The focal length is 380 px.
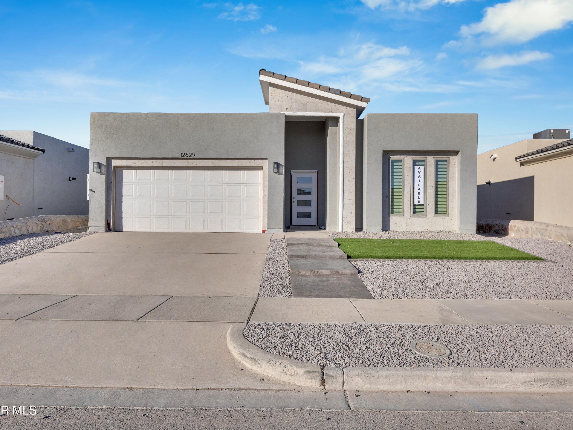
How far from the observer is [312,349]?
395 cm

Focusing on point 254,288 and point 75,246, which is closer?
point 254,288

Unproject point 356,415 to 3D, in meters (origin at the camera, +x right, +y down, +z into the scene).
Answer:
(0.56, 1.61, 3.01)

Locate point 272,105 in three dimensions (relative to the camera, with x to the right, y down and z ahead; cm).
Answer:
(-50, -398, 1371)

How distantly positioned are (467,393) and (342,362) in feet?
3.77

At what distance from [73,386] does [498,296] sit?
619 centimetres

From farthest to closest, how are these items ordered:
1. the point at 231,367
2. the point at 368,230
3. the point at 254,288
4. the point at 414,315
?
the point at 368,230 → the point at 254,288 → the point at 414,315 → the point at 231,367

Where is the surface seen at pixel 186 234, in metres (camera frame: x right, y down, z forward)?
(-3.36, 0.67, 12.70)

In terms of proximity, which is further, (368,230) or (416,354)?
(368,230)

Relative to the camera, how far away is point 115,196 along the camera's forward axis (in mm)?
13751

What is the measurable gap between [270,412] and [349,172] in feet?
36.9

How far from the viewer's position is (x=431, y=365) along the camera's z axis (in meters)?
3.59

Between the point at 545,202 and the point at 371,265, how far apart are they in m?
13.9

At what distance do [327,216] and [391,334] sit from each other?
955cm

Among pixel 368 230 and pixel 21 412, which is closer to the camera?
pixel 21 412

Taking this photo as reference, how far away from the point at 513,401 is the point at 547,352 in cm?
98

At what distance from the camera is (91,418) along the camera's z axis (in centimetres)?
295

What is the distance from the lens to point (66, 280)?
23.5ft

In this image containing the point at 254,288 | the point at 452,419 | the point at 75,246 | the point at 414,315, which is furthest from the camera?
the point at 75,246

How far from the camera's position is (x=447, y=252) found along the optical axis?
9.48 meters

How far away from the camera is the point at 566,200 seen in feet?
51.5

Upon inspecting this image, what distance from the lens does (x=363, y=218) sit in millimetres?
13787

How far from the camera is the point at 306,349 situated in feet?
12.9
